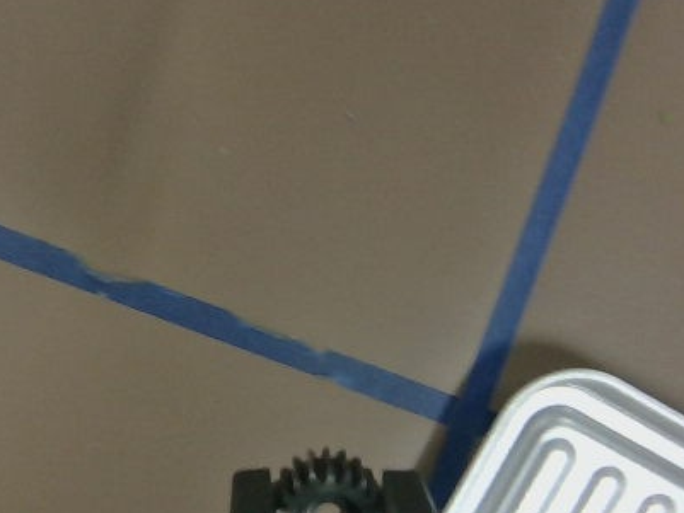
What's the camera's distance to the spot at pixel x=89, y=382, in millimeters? 244 millimeters
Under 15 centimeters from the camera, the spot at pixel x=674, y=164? no
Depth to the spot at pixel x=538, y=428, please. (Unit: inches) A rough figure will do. 10 inches
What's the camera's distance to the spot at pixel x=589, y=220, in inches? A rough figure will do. 10 inches
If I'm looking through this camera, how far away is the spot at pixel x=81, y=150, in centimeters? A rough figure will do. 24 centimeters
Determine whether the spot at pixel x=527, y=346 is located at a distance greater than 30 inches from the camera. no
